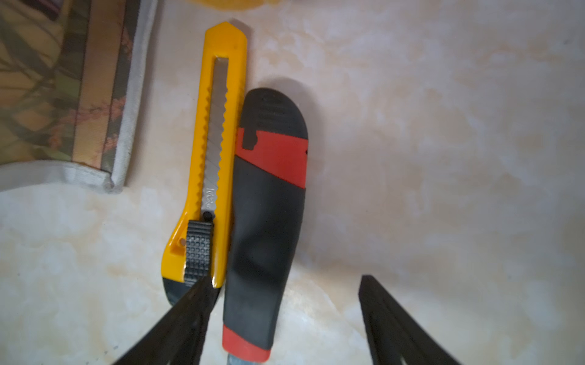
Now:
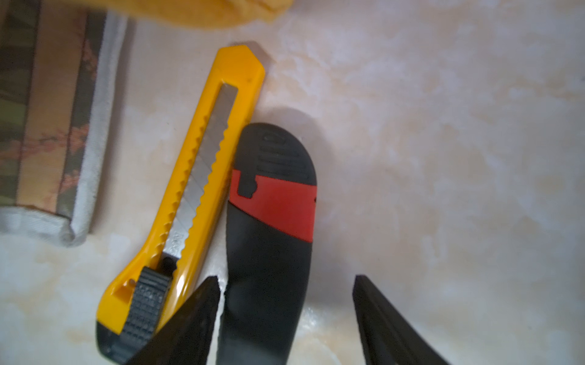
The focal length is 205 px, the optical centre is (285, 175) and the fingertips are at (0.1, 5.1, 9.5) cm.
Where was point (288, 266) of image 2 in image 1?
[284, 208]
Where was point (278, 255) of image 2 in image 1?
[276, 198]
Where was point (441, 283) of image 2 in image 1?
[424, 235]
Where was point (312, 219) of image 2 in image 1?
[304, 168]
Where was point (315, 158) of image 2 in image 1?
[310, 120]
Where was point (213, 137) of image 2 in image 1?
[218, 104]
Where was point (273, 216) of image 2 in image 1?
[271, 164]
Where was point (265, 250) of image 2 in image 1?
[265, 193]
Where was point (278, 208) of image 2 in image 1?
[275, 157]
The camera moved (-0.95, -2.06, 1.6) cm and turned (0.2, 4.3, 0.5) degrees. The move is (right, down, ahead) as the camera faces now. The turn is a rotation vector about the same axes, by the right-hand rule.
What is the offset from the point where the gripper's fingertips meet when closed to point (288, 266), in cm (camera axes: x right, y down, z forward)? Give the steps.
Match in image 1: (284, 208)
Lens distortion: small
With the camera's turn undone = (284, 208) rotated by (-0.2, -4.3, -0.5) degrees = (269, 209)
Disparity in y = 209 - 266 = -57 px
Pixels from centre = 209 - 175 = 34 px
Depth = (focal length * move down - pixels from centre * move ahead) / disparity = (205 * (-2.06) - 34 * 1.6) / (-57) = (-422.3 - 54.4) / (-57) = -476.7 / (-57) = 8.4 cm
Right of the camera ≈ 0.1 cm
Down from the camera ≈ 3.5 cm
From the fingertips = (right, down, depth) - fingertips = (0.1, 3.5, 8.4) - (0.1, 5.1, 9.5) = (0.0, -1.6, -1.1) cm
Would closing now pinch that exact spot? no
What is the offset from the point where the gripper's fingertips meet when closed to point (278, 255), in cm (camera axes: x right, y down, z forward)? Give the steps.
Match in image 1: (276, 198)
Lens distortion: small
With the camera's turn undone = (276, 198) rotated by (-0.2, -4.3, -0.5) degrees = (261, 199)
Disparity in y = 199 - 255 = -56 px
Pixels from centre = 199 - 175 = 24 px
Depth = (focal length * move down - pixels from centre * move ahead) / disparity = (205 * (-2.06) - 24 * 1.6) / (-56) = (-422.3 - 38.4) / (-56) = -460.7 / (-56) = 8.2 cm
Right of the camera ≈ -0.3 cm
Down from the camera ≈ 3.0 cm
From the fingertips = (right, down, depth) - fingertips = (-0.3, 3.0, 8.2) - (0.1, 5.1, 9.5) = (-0.4, -2.1, -1.3) cm
Would closing now pinch that exact spot? no
